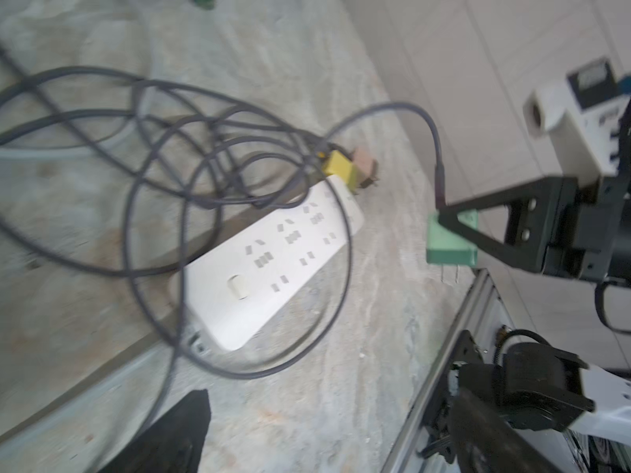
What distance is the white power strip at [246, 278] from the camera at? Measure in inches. 8.5
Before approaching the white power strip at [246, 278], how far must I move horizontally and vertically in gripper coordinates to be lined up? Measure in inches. 2.7 to the left, 1.2 down
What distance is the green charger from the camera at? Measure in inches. 9.6
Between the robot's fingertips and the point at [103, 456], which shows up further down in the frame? the point at [103, 456]
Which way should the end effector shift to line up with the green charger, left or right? right
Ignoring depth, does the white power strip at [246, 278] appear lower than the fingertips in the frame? no
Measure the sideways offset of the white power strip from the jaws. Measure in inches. 2.7 to the left
